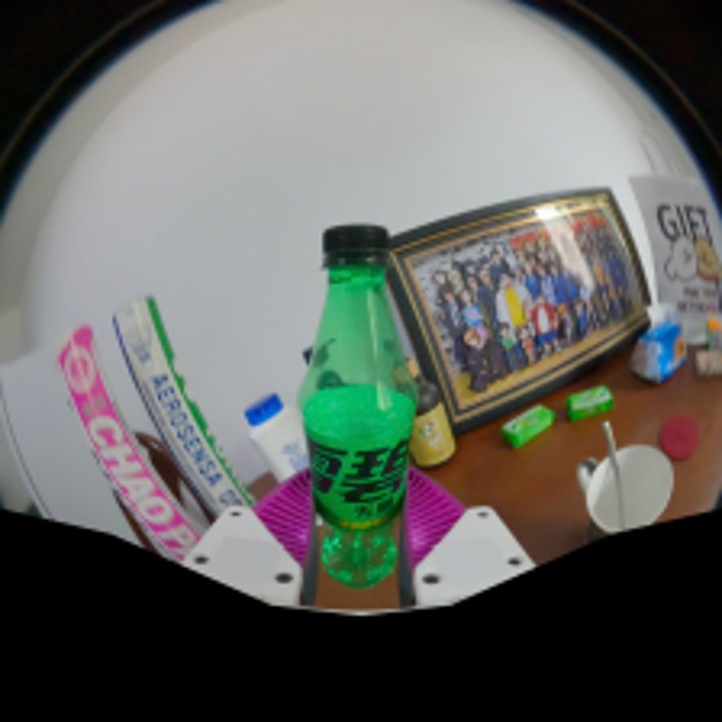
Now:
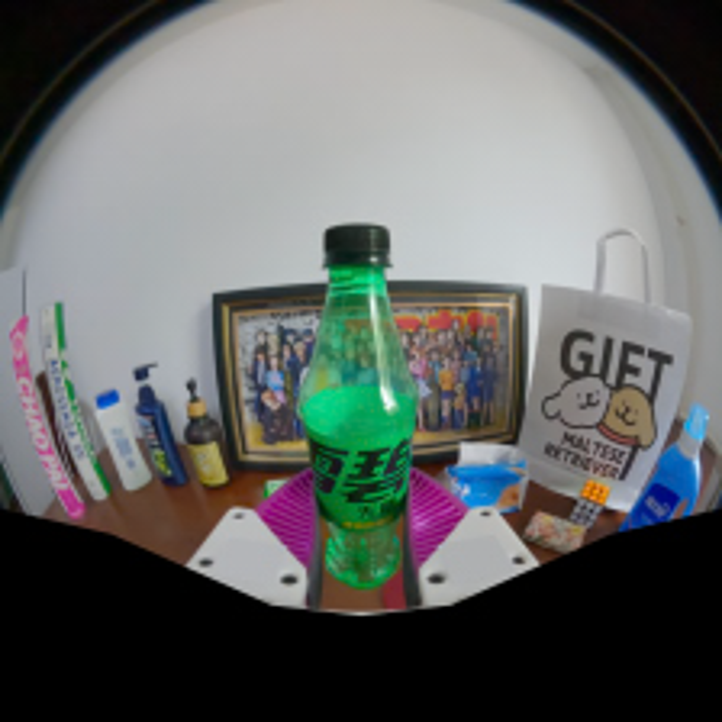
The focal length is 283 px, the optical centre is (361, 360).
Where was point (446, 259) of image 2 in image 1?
[549, 176]
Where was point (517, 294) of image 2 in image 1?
[605, 193]
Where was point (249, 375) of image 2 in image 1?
[442, 320]
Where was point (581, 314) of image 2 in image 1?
[657, 192]
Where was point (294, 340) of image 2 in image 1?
[475, 269]
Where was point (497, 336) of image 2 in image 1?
[608, 231]
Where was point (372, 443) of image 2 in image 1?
moved
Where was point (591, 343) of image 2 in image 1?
[670, 212]
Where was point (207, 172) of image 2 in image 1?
[291, 144]
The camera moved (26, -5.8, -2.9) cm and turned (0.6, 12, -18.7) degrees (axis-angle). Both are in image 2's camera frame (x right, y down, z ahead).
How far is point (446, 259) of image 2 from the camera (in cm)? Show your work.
Match in image 1: (549, 176)
Lens distortion: too large to triangulate
Depth ~ 53.6 cm
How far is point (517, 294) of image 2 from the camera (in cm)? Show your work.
Match in image 1: (605, 193)
Lens distortion: too large to triangulate
Depth ~ 49.8 cm
